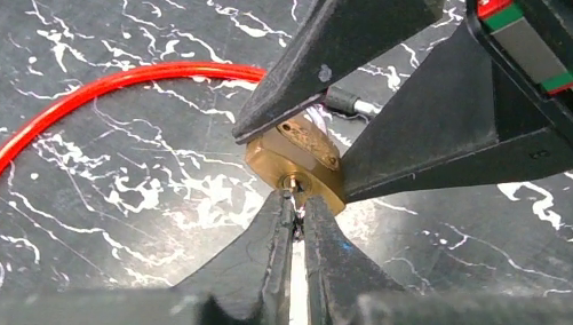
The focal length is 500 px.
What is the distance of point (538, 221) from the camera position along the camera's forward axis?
360 millimetres

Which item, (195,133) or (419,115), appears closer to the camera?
(419,115)

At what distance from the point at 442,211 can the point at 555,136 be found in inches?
10.11

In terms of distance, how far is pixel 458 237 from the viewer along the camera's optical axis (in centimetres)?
36.0

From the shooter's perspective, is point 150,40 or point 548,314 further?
point 150,40

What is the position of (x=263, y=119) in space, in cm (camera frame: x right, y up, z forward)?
(-0.7, 1.3, 14.5)

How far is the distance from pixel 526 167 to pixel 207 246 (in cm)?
27.7

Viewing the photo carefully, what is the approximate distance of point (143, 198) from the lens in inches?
15.60

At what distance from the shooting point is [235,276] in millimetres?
83

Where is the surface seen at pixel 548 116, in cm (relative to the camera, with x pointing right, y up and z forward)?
(6.4, 1.1, 11.7)

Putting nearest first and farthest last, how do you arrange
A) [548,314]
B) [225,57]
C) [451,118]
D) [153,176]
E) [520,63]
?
[548,314]
[520,63]
[451,118]
[153,176]
[225,57]

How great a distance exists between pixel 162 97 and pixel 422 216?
0.242 metres

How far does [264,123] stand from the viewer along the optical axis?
146 mm

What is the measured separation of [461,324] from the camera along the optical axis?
32 mm

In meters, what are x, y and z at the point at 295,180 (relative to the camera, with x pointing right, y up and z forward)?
(0.003, -0.005, 0.153)

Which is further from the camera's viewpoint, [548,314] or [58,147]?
[58,147]

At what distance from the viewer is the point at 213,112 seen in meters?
0.426

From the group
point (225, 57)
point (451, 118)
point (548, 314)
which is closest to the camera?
point (548, 314)

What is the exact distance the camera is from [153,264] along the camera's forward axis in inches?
14.64

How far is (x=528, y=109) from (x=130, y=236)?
322mm

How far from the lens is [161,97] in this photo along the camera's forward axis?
43.7 centimetres

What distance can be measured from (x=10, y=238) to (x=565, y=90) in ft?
1.312

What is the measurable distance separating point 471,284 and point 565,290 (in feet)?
0.211
